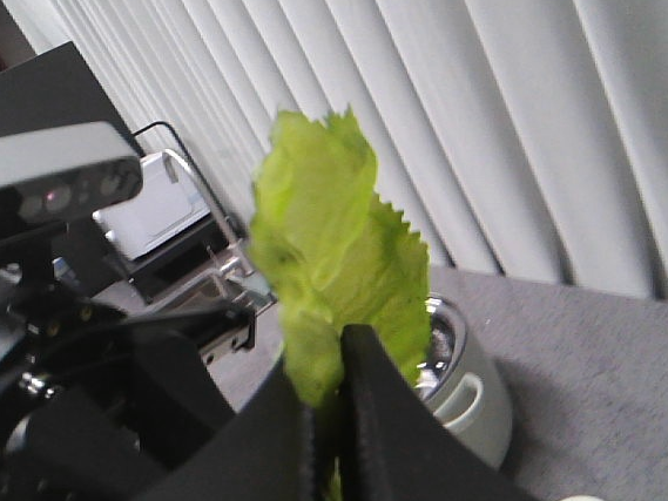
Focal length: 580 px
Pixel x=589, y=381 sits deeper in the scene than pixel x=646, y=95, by 4 inches.
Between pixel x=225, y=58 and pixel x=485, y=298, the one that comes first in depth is pixel x=485, y=298.
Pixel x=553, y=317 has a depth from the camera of 31 inches.
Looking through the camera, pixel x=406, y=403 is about 3 inches away.
